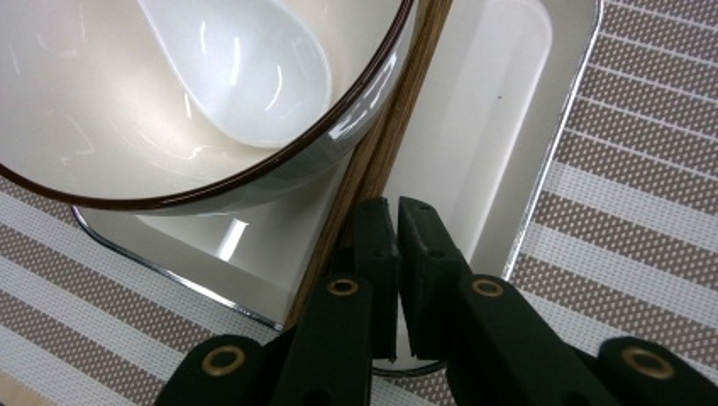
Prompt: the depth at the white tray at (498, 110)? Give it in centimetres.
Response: 13.1 centimetres.

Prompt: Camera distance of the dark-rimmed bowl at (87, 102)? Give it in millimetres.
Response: 105 millimetres.

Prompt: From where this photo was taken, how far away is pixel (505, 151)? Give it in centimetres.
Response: 12.8 centimetres.

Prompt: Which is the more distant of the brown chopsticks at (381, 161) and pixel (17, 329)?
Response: Pixel (17, 329).

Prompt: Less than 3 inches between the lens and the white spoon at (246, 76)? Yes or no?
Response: No.

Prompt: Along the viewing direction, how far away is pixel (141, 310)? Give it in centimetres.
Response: 13.8 centimetres.

